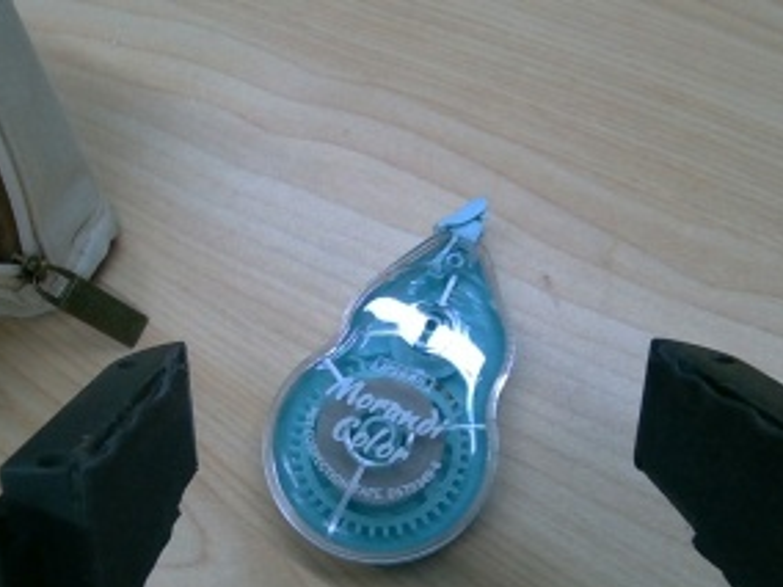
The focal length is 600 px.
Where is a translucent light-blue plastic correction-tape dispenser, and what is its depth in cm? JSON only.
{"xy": [381, 434], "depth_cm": 12.9}
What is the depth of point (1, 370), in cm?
15.6
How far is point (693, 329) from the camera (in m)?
0.153
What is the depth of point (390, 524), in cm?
12.6
